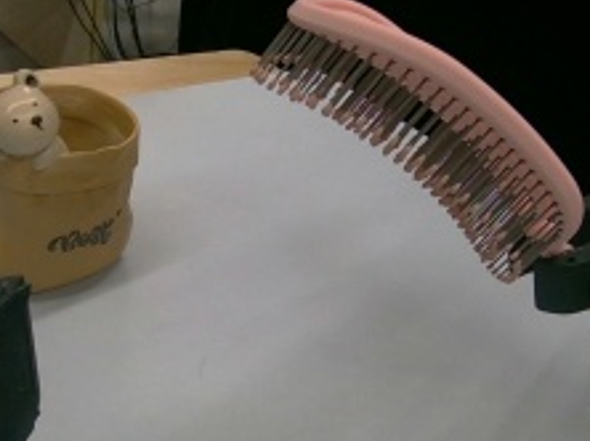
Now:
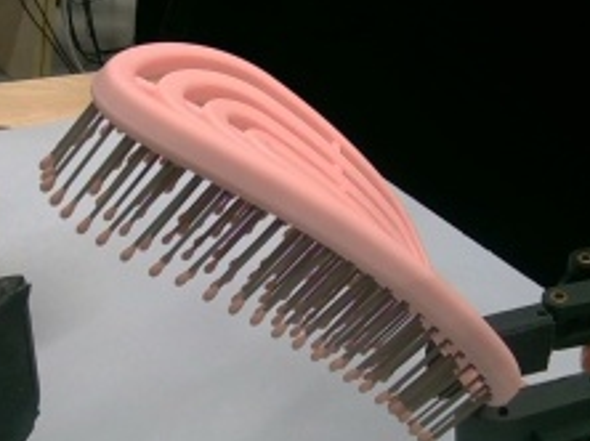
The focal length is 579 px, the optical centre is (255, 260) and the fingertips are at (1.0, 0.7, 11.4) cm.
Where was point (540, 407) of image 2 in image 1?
out of view
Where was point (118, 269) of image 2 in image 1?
[219, 209]
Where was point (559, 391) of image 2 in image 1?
out of view
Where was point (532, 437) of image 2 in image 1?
out of view
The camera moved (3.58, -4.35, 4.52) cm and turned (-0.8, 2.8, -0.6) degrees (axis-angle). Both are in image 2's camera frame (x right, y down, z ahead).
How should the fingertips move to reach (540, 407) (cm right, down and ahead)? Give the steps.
Same point in image 1: out of view, so can't triangulate
Depth by eye ~ 15.0 cm
Right of the camera = (x - centre x) * depth / focal length = (540 - 255) * 15.0 / 579 = 7.4 cm
Down from the camera = (y - centre y) * depth / focal length = (407 - 260) * 15.0 / 579 = 3.8 cm
Offset = (right, down, depth) - fingertips = (7.4, 3.8, 15.0) - (1.0, 0.7, 11.4) = (6.4, 3.1, 3.6) cm
Would the fingertips close on that exact spot? no
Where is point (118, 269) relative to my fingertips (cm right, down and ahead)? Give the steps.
Same point in image 1: (219, 209)
Lens distortion: small
With the camera's turn undone = (219, 209) rotated by (0.8, -2.8, 0.6) degrees = (191, 200)
Disparity in x = 191 - 118 = 73 px
Pixels from centre = 191 - 255 = -64 px
Depth = (focal length * move right - pixels from centre * move ahead) / disparity = (579 * 3.58 - (-64) * 4.52) / 73 = (2072.82 - (-289.28)) / 73 = 2362.1 / 73 = 32.4 cm
Right of the camera = (x - centre x) * depth / focal length = (118 - 255) * 32.4 / 579 = -7.7 cm
Down from the camera = (y - centre y) * depth / focal length = (269 - 260) * 32.4 / 579 = 0.5 cm
Offset = (right, down, depth) - fingertips = (-7.7, 0.5, 32.4) - (1.0, 0.7, 11.4) = (-8.7, -0.2, 21.0) cm
Would the fingertips close on that exact spot? no
